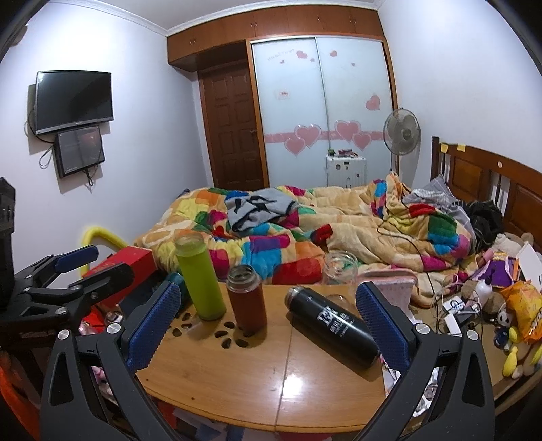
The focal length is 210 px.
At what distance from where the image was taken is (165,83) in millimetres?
1863

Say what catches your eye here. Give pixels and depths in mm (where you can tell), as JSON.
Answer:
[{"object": "round wooden table", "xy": [257, 380], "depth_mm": 266}, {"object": "black flask", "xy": [333, 325], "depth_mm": 294}, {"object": "colourful quilt", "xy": [305, 223], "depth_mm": 894}, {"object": "red box", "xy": [138, 262], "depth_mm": 652}, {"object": "clear glass jar", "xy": [339, 268]}, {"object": "green bottle", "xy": [200, 278], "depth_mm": 358}]

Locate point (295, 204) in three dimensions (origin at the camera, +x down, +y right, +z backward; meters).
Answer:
(-0.100, 0.142, -0.988)

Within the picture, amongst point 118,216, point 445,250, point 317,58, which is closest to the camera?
point 445,250

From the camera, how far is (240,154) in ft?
9.360

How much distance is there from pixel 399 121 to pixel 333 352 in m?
1.842

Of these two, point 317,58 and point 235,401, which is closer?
point 235,401

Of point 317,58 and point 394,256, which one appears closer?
point 394,256

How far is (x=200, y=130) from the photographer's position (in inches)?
108.93

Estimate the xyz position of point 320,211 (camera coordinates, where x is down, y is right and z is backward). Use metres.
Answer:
(-0.064, 0.261, -0.965)

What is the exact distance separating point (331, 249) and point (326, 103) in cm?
184.7

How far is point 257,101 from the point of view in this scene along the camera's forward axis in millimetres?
1950

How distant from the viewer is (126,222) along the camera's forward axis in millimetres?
1470

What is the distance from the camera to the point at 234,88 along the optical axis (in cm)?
245.0

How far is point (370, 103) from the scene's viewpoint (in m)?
1.778

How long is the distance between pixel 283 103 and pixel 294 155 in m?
0.589

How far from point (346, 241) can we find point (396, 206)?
322 mm

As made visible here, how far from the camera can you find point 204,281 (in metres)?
0.364
